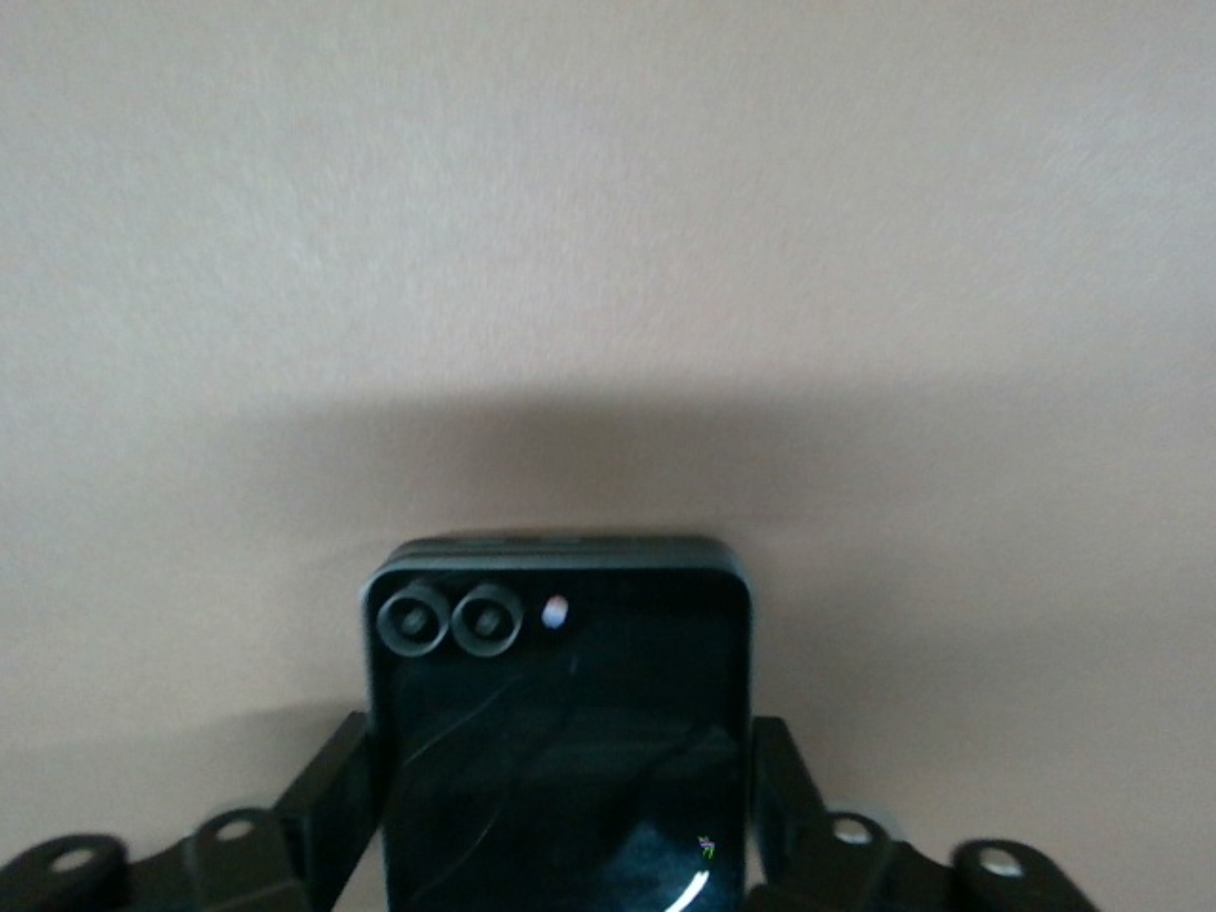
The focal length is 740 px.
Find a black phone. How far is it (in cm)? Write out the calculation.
Location: (559, 683)
Endpoints: (371, 723), (749, 723)
Size in the image = 749 - 371 = 378 px
Physical size: about 6.7 cm
Distance from the camera = focal length * physical size / size in the image = 740 * 6.7 / 378 = 13.1 cm
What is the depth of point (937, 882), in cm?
10.4
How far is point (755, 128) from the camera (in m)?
0.149
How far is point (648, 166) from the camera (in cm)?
15.0
